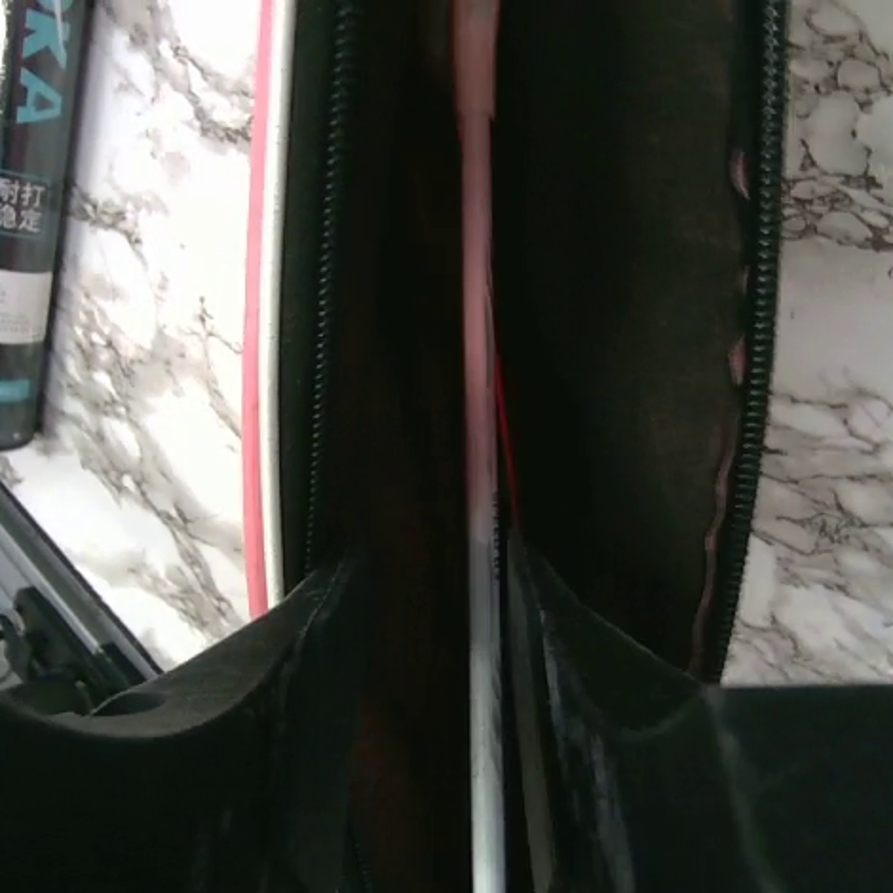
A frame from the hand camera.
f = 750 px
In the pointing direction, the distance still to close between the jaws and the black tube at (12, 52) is 13.1 inches.
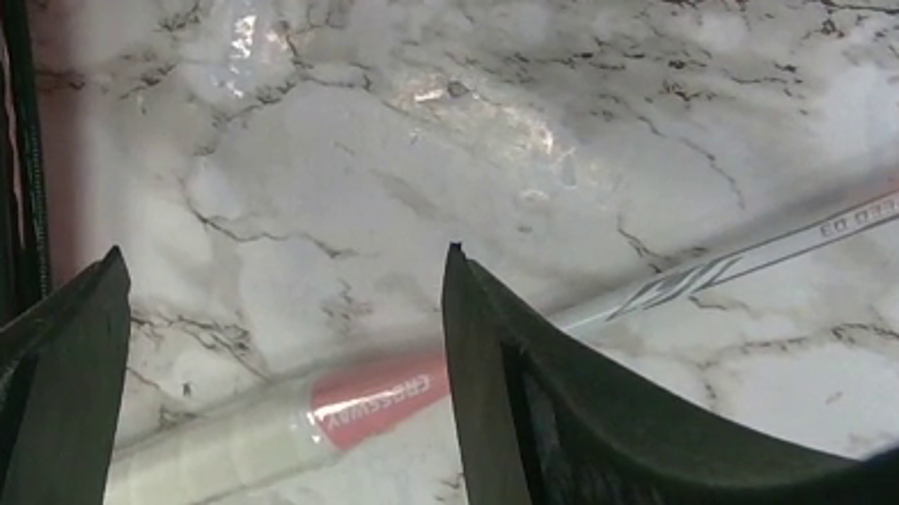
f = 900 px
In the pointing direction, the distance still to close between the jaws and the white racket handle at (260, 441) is 0.9 inches.
